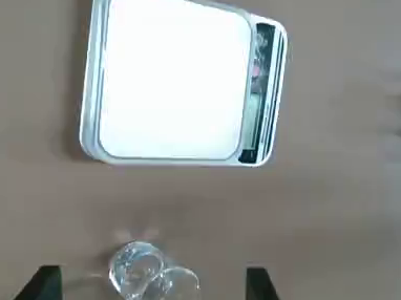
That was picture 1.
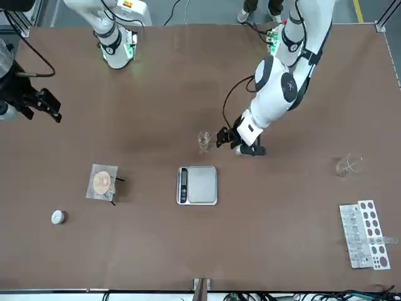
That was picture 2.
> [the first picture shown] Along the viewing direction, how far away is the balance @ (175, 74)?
The balance @ (175, 74) sits about 34.3 cm away.
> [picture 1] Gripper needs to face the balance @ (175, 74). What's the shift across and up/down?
It needs 0.4 cm right and 8.8 cm up.
